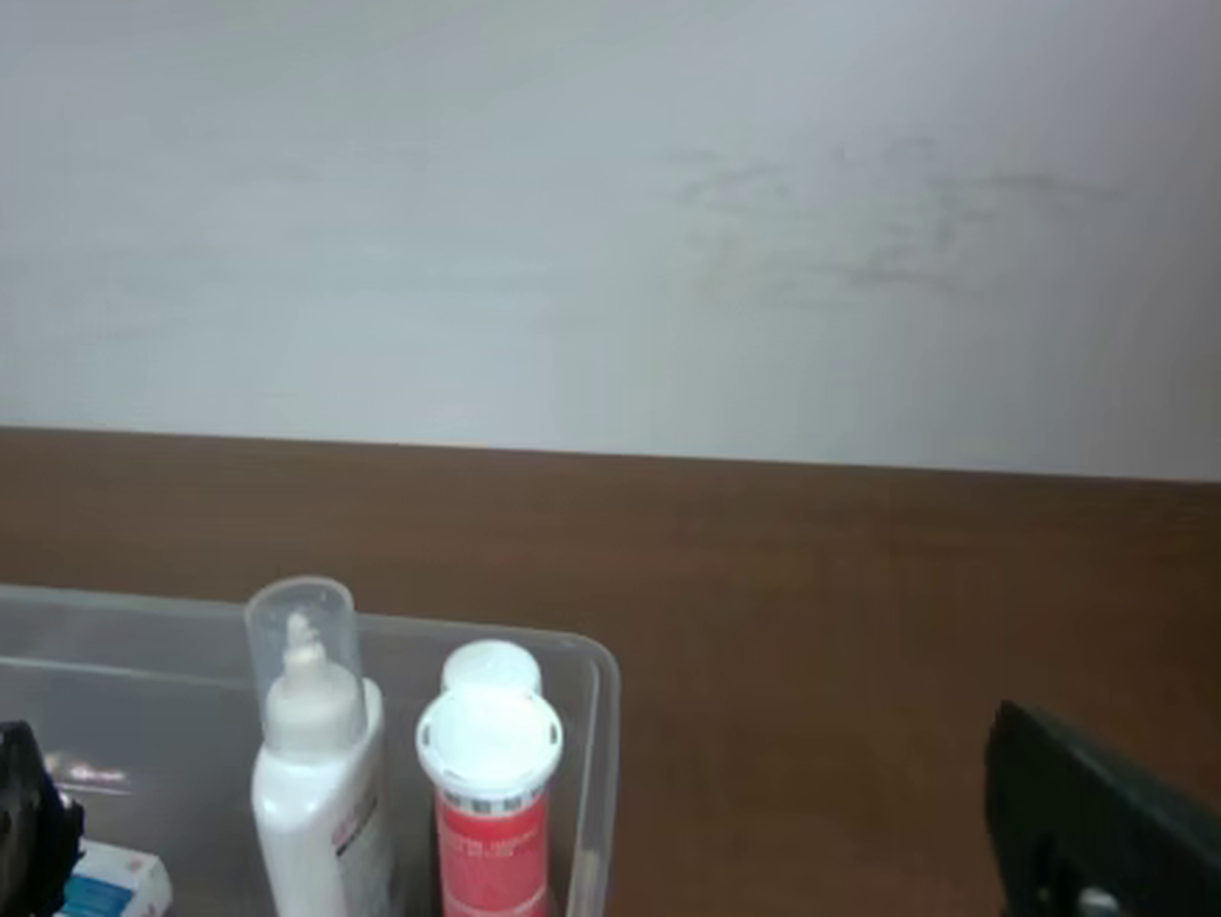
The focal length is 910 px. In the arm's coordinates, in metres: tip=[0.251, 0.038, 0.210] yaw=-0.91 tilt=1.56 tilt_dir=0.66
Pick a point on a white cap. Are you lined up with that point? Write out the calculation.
White cap: pixel (492, 664)
Where the gripper would land if it went straight down: below the picture
Error right in the picture ≈ 0.000 m
Error up in the picture ≈ 0.146 m
Picture right, in the arm's axes = (cos(yaw), sin(yaw)) = (cos(-0.91), sin(-0.91)) = (0.614, -0.790)
Picture up, in the arm's axes = (-sin(yaw), cos(yaw)) = (0.790, 0.614)
Move = error right × picture right + error up × picture up = 0.000 × (0.614, -0.790) + 0.146 × (0.790, 0.614) = (0.115, 0.090) m
New position = tip + move = (0.251, 0.038) + (0.115, 0.090) = (0.366, 0.128) m
Length of the move = √(0.115² + 0.090²) = 0.146 m
Lined up (within 0.02 m)? 0.146 ≥ 0.02, so no
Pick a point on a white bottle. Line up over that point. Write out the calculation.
White bottle: pixel (316, 773)
Where the gripper would land if it went straight down: below the picture
Error right in the picture ≈ -0.052 m
Error up in the picture ≈ 0.123 m
Picture right, in the arm's axes = (cos(yaw), sin(yaw)) = (cos(-0.91), sin(-0.91)) = (0.614, -0.790)
Picture up, in the arm's axes = (-sin(yaw), cos(yaw)) = (0.790, 0.614)
Move = error right × picture right + error up × picture up = -0.052 × (0.614, -0.790) + 0.123 × (0.790, 0.614) = (0.065, 0.117) m
New position = tip + move = (0.251, 0.038) + (0.065, 0.117) = (0.316, 0.155) m
Length of the move = √(0.065² + 0.117²) = 0.134 m
Already lined up (within 0.02 m)? 0.134 ≥ 0.02, so no
